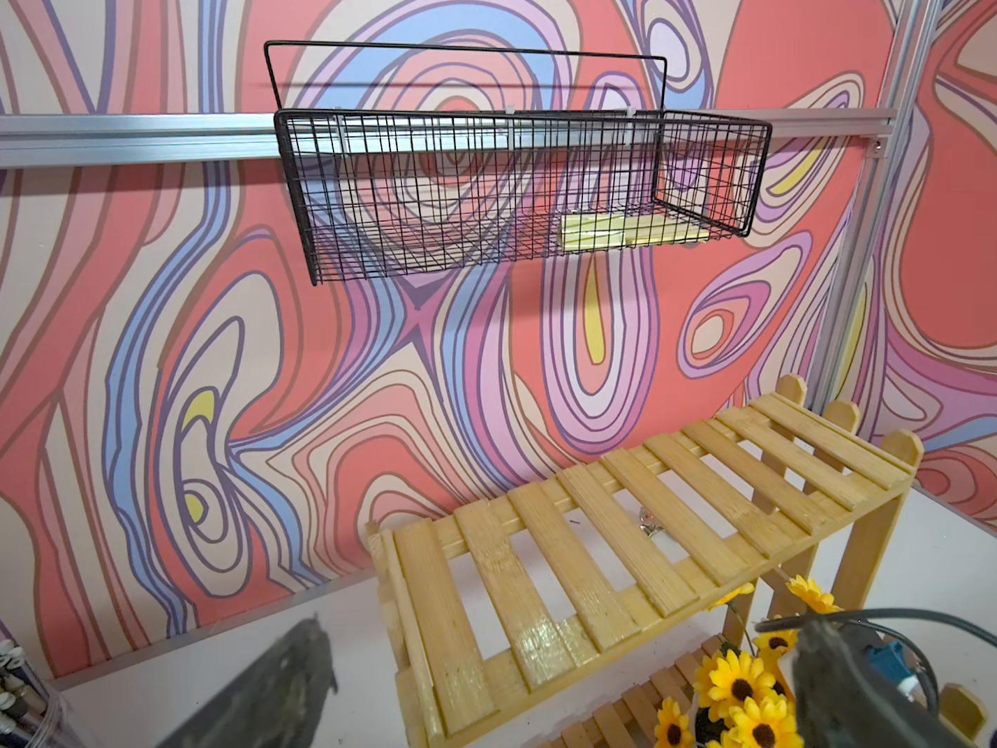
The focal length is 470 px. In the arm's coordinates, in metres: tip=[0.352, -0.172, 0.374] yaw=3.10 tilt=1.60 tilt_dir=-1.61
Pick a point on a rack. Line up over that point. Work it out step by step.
Rack: at (463, 693)
Where the gripper would land: below the image
Gap right in the image: about -0.032 m
Gap up in the image: about 0.043 m
Image right, in the arm's axes = (cos(yaw), sin(yaw)) = (cos(3.10), sin(3.10)) = (-0.999, 0.042)
Image up, in the arm's axes = (-sin(yaw), cos(yaw)) = (-0.042, -0.999)
Move = gap right * image right + gap up * image up = -0.032 * (-0.999, 0.042) + 0.043 * (-0.042, -0.999) = (0.030, -0.044) m
New position = tip + move = (0.352, -0.172) + (0.030, -0.044) = (0.382, -0.216) m
Length of the move = sqrt(0.030^2 + (-0.044)^2) = 0.053 m
Lined up before the move (within 0.02 m)? 0.053 >= 0.02, so no
